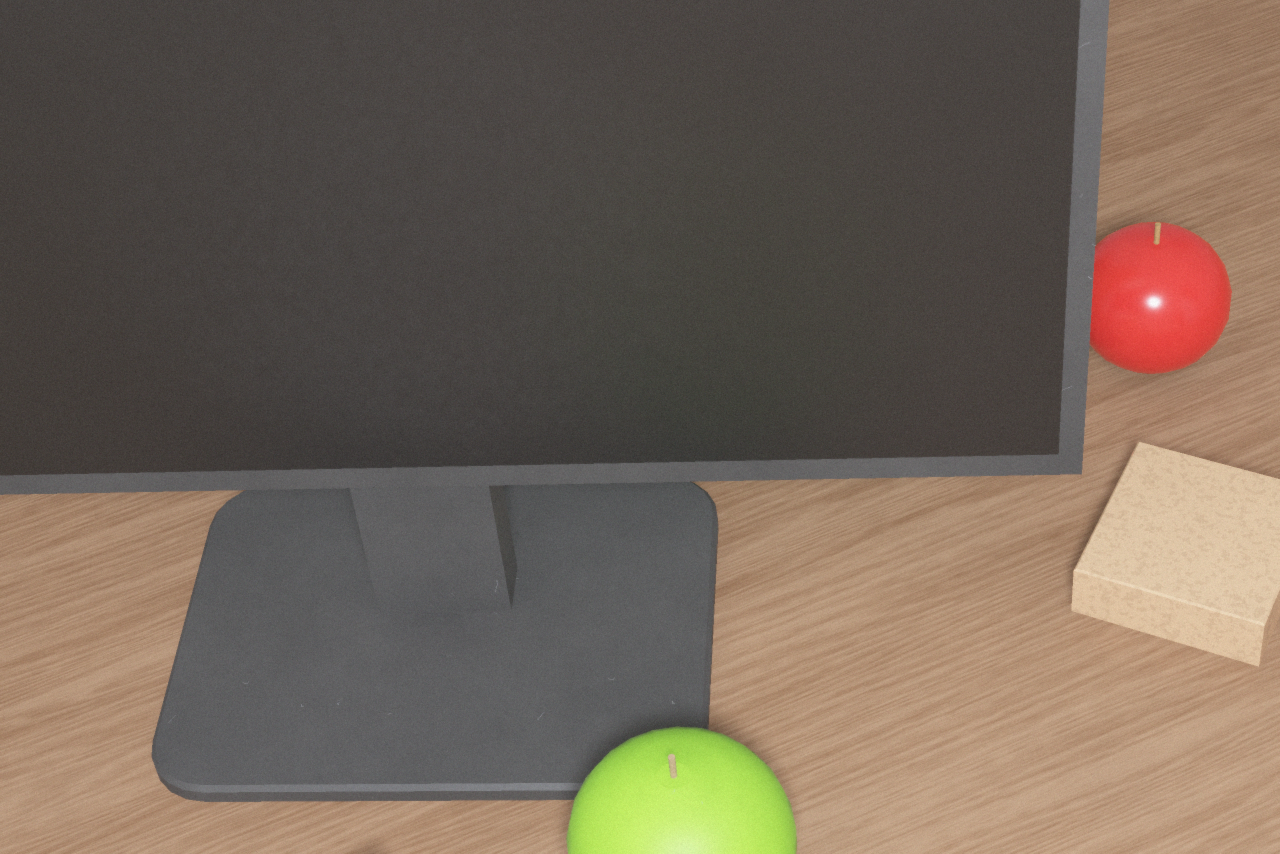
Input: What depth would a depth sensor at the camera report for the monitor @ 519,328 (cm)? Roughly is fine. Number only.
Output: 85
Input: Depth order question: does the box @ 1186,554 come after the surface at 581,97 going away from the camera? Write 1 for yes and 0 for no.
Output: 1
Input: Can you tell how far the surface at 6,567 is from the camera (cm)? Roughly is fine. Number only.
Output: 103
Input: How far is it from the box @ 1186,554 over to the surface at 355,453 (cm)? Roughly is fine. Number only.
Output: 33
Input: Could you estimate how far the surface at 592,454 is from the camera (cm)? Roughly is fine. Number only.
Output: 89
